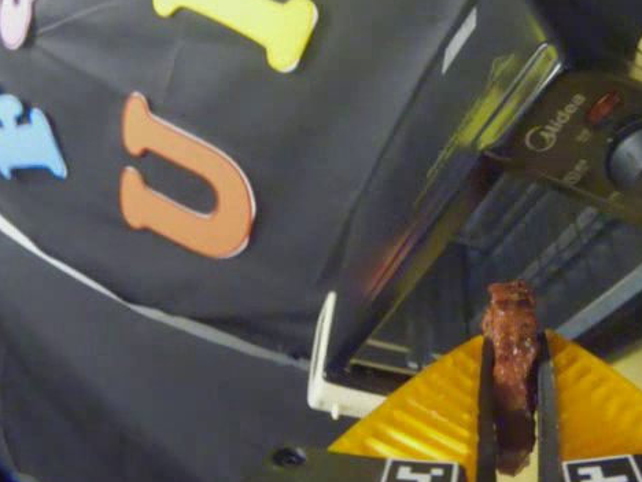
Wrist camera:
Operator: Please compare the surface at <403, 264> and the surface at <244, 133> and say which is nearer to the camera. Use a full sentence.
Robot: The nearer to the camera, of the surface at <403, 264> and the surface at <244, 133>, is the surface at <403, 264>.
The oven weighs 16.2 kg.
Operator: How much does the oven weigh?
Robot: The oven weighs 16.2 kg.
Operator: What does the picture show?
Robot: A gripper with yellow-orange sides holds a reddish-brown piece in front of a Midea oven, with colorful letters on a black surface nearby.
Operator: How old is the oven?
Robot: Can't tell from the photo.
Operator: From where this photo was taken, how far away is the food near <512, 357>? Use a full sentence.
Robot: In camera coordinates, the food near <512, 357> has a depth of 11.1 centimetres.
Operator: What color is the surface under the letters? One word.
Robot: Black
